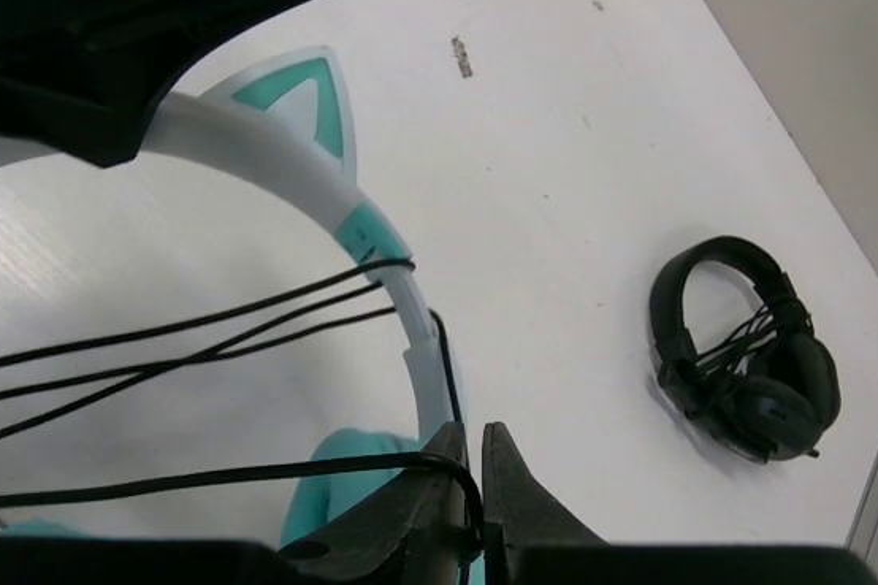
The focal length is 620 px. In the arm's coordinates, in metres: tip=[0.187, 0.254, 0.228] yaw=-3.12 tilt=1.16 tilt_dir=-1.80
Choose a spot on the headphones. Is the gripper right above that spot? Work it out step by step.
Headphones: at (759, 392)
Going straight down, the gripper lands at: (288, 468)
Offset right in the image ≈ 0.327 m
Offset up in the image ≈ 0.062 m
Image right, in the arm's axes = (cos(yaw), sin(yaw)) = (cos(-3.12), sin(-3.12)) = (-1.000, -0.022)
Image up, in the arm's axes = (-sin(yaw), cos(yaw)) = (0.022, -1.000)
Move = offset right × image right + offset up × image up = 0.327 × (-1.000, -0.022) + 0.062 × (0.022, -1.000) = (-0.326, -0.069) m
Goal = tip + move = (0.187, 0.254) + (-0.326, -0.069) = (-0.139, 0.185) m
Length of the move = √((-0.326)² + (-0.069)²) = 0.333 m
Lined up (within 0.02 m)? 0.333 ≥ 0.02, so no
